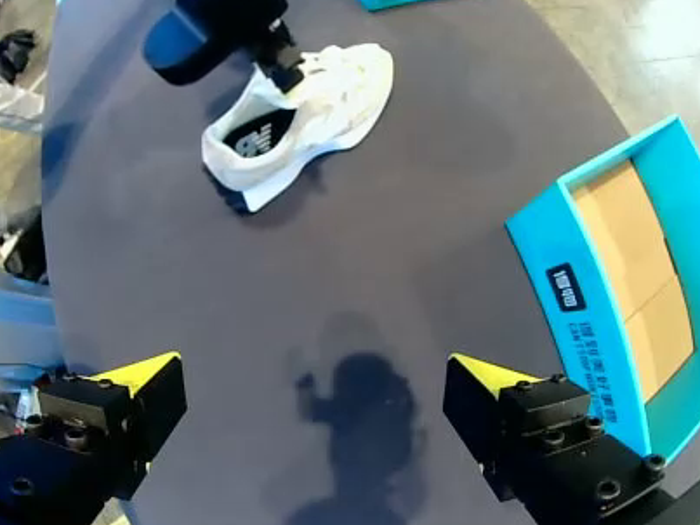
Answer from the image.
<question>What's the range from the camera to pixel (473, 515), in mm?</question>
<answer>378mm</answer>
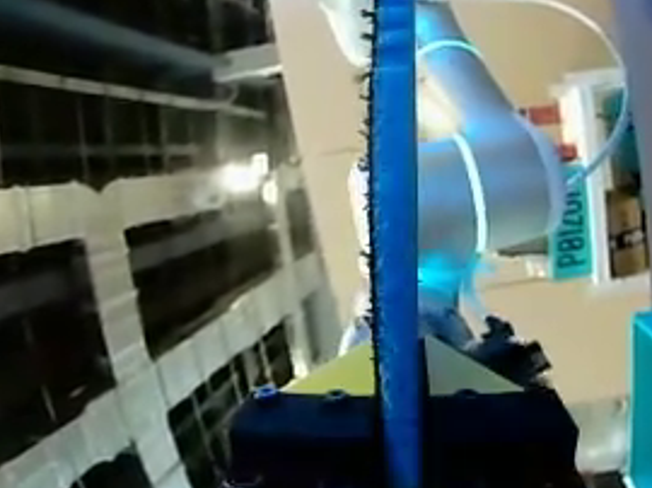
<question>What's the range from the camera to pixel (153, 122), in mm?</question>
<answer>5269mm</answer>
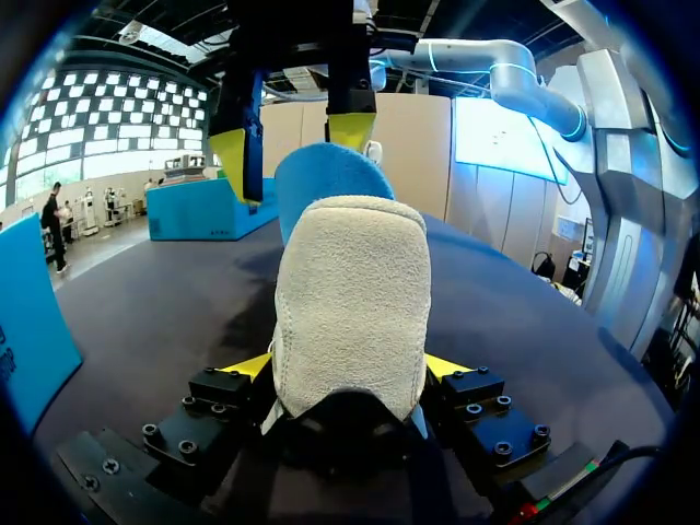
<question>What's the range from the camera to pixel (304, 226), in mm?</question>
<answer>82mm</answer>
